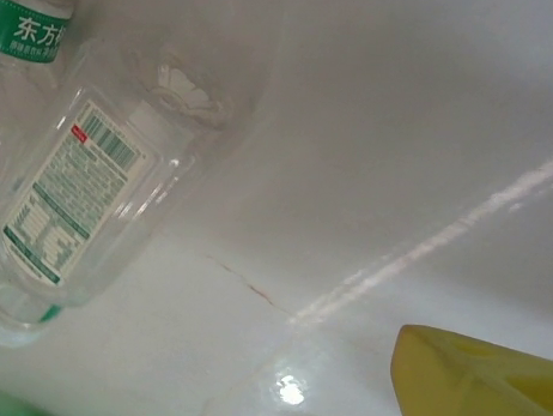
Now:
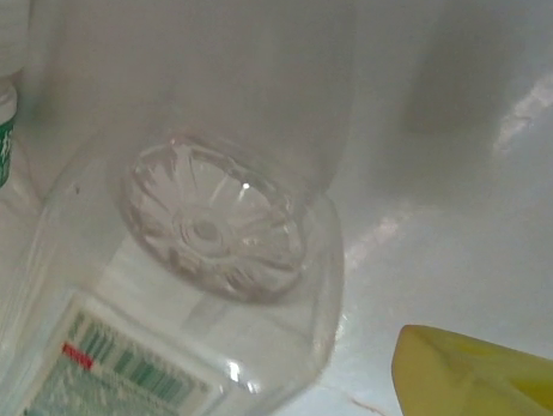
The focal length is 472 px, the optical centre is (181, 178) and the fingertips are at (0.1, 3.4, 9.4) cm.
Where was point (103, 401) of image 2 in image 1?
[86, 168]
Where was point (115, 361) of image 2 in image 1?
[99, 137]
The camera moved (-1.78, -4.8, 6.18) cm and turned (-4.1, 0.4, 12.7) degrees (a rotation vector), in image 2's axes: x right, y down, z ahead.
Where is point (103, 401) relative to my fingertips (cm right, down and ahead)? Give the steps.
In image 1: (86, 168)
Lens distortion: small
With the camera's turn undone = (86, 168) rotated by (4.1, -0.4, -12.7) degrees = (79, 156)
Disparity in y = 156 - 401 = -245 px
Pixels from centre = 156 - 178 = -22 px
Depth = (focal length * move down - pixels from centre * move ahead) / disparity = (472 * (-4.8) - (-22) * 6.18) / (-245) = (-2265.6 - (-135.96)) / (-245) = -2129.64 / (-245) = 8.7 cm
Right of the camera = (x - centre x) * depth / focal length = (103 - 181) * 8.7 / 472 = -1.4 cm
Down from the camera = (y - centre y) * depth / focal length = (401 - 178) * 8.7 / 472 = 4.1 cm
From the fingertips = (right, down, depth) - fingertips = (-1.4, 4.1, 8.7) - (0.1, 3.4, 9.4) = (-1.5, 0.7, -0.7) cm
Would the fingertips close on that exact spot? yes
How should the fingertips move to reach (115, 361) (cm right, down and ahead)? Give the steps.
In image 1: (99, 137)
Lens distortion: small
With the camera's turn undone = (99, 137) rotated by (4.1, -0.4, -12.7) degrees = (84, 123)
Disparity in y = 123 - 361 = -238 px
Pixels from centre = 123 - 178 = -55 px
Depth = (focal length * move down - pixels from centre * move ahead) / disparity = (472 * (-4.8) - (-55) * 6.18) / (-238) = (-2265.6 - (-339.9)) / (-238) = -1925.7 / (-238) = 8.1 cm
Right of the camera = (x - centre x) * depth / focal length = (115 - 181) * 8.1 / 472 = -1.1 cm
Down from the camera = (y - centre y) * depth / focal length = (361 - 178) * 8.1 / 472 = 3.1 cm
From the fingertips = (right, down, depth) - fingertips = (-1.1, 3.1, 8.1) - (0.1, 3.4, 9.4) = (-1.2, -0.3, -1.3) cm
Would the fingertips close on that exact spot? yes
